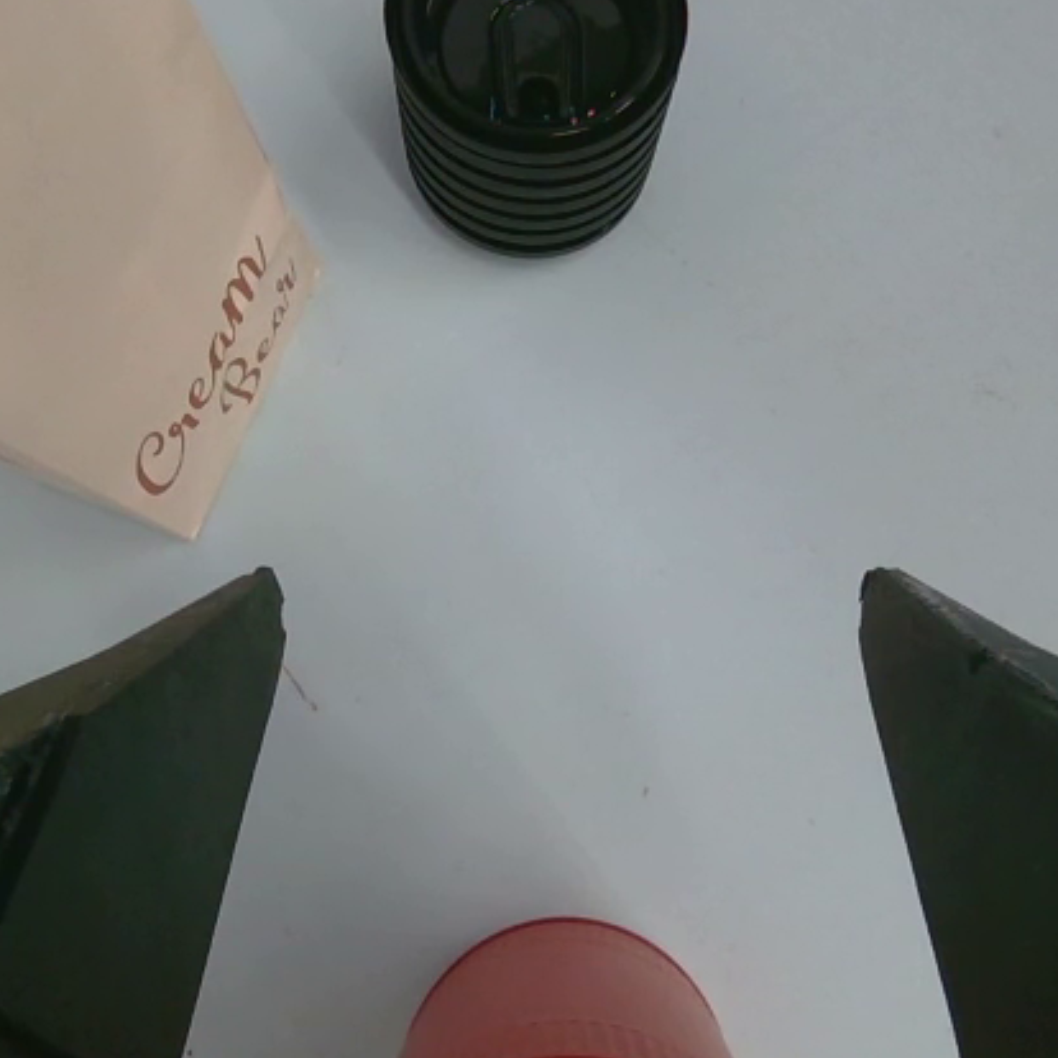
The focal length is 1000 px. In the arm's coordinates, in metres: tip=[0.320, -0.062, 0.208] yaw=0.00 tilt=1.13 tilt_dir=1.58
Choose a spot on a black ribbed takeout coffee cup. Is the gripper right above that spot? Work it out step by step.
Black ribbed takeout coffee cup: at (537, 8)
Where the gripper would land: (579, 680)
Offset right in the picture ≈ -0.011 m
Offset up in the picture ≈ 0.202 m
Picture right, in the arm's axes = (cos(yaw), sin(yaw)) = (cos(0.00), sin(0.00)) = (1.000, 0.000)
Picture up, in the arm's axes = (-sin(yaw), cos(yaw)) = (0.000, 1.000)
Move = offset right × picture right + offset up × picture up = -0.011 × (1.000, 0.000) + 0.202 × (0.000, 1.000) = (-0.011, 0.202) m
Target = tip + move = (0.320, -0.062) + (-0.011, 0.202) = (0.309, 0.140) m
Distance to move = √((-0.011)² + 0.202²) = 0.202 m
Lined up (within 0.02 m)? 0.202 ≥ 0.02, so no
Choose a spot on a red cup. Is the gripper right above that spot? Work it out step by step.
Red cup: at (560, 1000)
Where the gripper would land: (579, 680)
Offset right in the picture ≈ -0.003 m
Offset up in the picture ≈ -0.079 m
Picture right, in the arm's axes = (cos(yaw), sin(yaw)) = (cos(0.00), sin(0.00)) = (1.000, 0.000)
Picture up, in the arm's axes = (-sin(yaw), cos(yaw)) = (0.000, 1.000)
Move = offset right × picture right + offset up × picture up = -0.003 × (1.000, 0.000) + (-0.079) × (0.000, 1.000) = (-0.003, -0.079) m
Target = tip + move = (0.320, -0.062) + (-0.003, -0.079) = (0.317, -0.141) m
Distance to move = √((-0.003)² + (-0.079)²) = 0.079 m
Lined up (within 0.02 m)? 0.079 ≥ 0.02, so no
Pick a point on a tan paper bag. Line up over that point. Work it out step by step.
Tan paper bag: at (26, 244)
Where the gripper would land: (579, 680)
Offset right in the picture ≈ -0.114 m
Offset up in the picture ≈ 0.081 m
Picture right, in the arm's axes = (cos(yaw), sin(yaw)) = (cos(0.00), sin(0.00)) = (1.000, 0.000)
Picture up, in the arm's axes = (-sin(yaw), cos(yaw)) = (0.000, 1.000)
Move = offset right × picture right + offset up × picture up = -0.114 × (1.000, 0.000) + 0.081 × (0.000, 1.000) = (-0.114, 0.081) m
Target = tip + move = (0.320, -0.062) + (-0.114, 0.081) = (0.206, 0.019) m
Distance to move = √((-0.114)² + 0.081²) = 0.140 m
Lined up before the move (within 0.02 m)? 0.140 ≥ 0.02, so no
